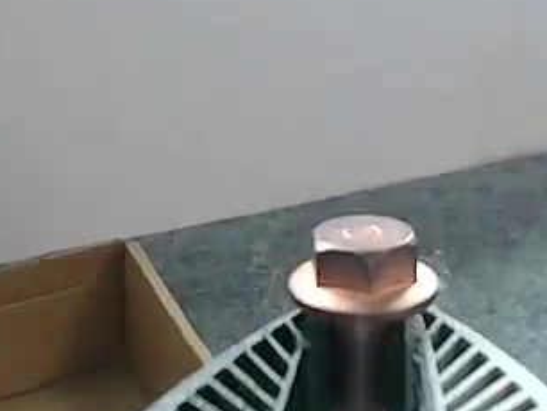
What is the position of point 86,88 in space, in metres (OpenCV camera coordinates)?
(-0.096, -0.061, 0.435)

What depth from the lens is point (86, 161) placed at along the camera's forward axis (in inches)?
17.95

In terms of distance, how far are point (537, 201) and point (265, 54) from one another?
0.215m

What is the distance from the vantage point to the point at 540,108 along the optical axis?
1.930 ft

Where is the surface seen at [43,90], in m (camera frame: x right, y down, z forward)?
(-0.115, -0.058, 0.424)

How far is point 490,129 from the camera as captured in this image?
0.577 meters

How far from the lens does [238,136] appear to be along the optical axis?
49.2 cm

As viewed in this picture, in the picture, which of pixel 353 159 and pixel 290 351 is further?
pixel 353 159

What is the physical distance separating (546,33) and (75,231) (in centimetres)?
34.2

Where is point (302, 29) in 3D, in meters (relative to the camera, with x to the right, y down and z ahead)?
(0.017, -0.103, 0.474)

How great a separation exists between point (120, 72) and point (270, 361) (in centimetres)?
34.5

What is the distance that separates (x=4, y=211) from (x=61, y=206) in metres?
0.029

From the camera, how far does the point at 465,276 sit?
1.492 feet

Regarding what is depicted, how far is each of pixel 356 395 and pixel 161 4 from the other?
0.350 meters

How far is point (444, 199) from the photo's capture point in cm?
53.3

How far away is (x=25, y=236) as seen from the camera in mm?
463

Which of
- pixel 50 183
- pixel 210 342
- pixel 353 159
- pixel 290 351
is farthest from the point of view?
pixel 353 159

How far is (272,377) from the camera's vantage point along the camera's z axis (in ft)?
0.358

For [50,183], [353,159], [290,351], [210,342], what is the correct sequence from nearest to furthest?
[290,351]
[210,342]
[50,183]
[353,159]

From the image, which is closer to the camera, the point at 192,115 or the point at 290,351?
the point at 290,351

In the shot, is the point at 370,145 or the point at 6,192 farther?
the point at 370,145

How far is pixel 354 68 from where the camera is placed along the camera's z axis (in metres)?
0.502

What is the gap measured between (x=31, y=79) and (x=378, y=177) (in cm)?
23.9
